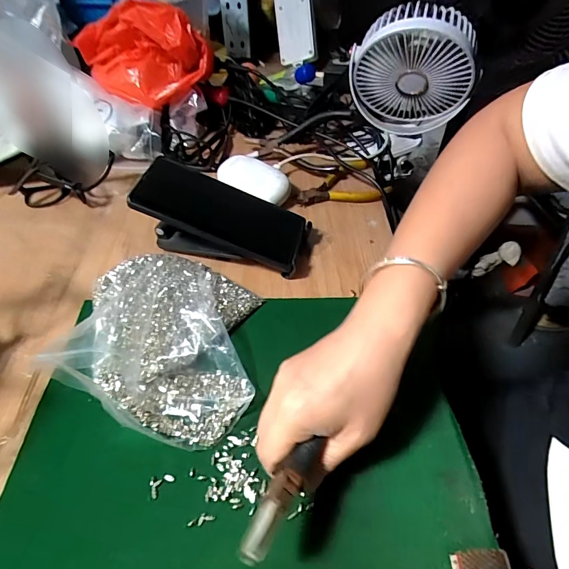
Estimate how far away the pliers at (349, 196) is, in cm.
47.4
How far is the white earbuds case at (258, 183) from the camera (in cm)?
46.2
